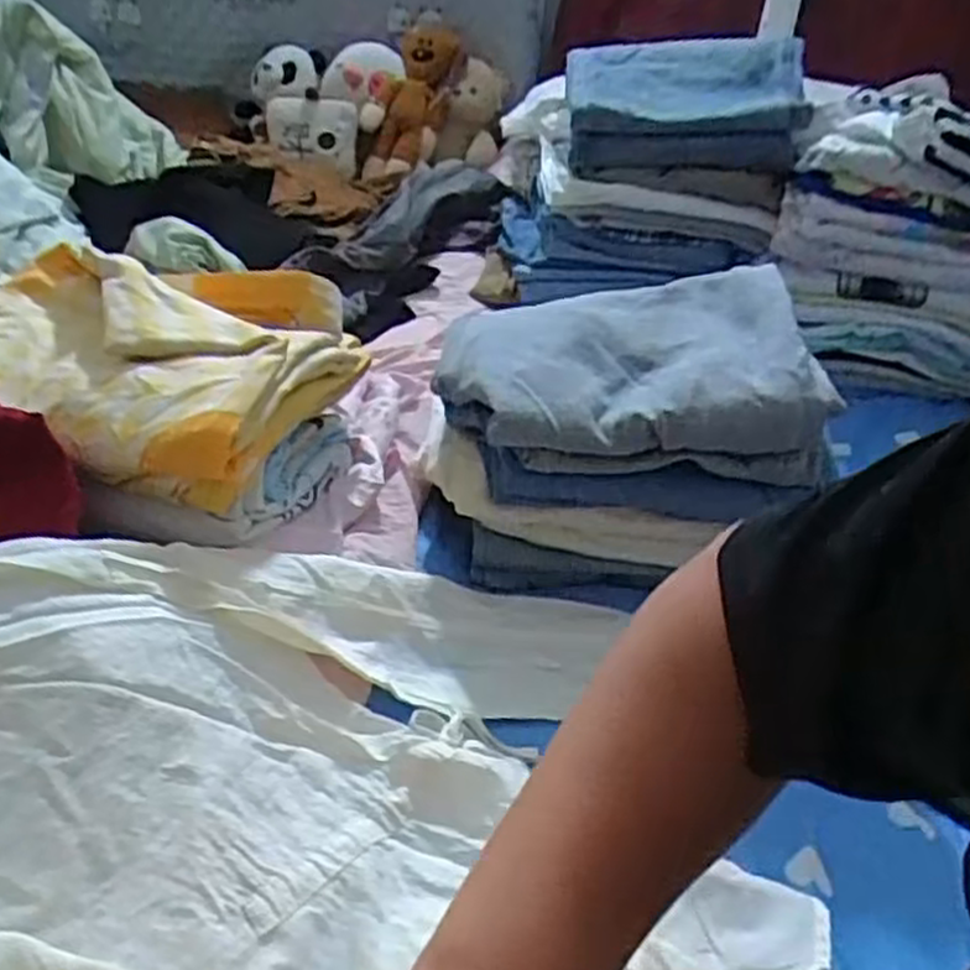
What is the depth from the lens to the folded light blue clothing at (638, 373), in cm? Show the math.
Edges: (441, 399), (803, 338)
True size parallel to the image plane ≈ 28.1 cm
Size in the image = √((803 − 441)² + (399 − 338)²) = 367 px
Focal length ≈ 930 px
Distance = focal length × true size / size in the image = 930 × 28.1 / 367 = 71.2 cm
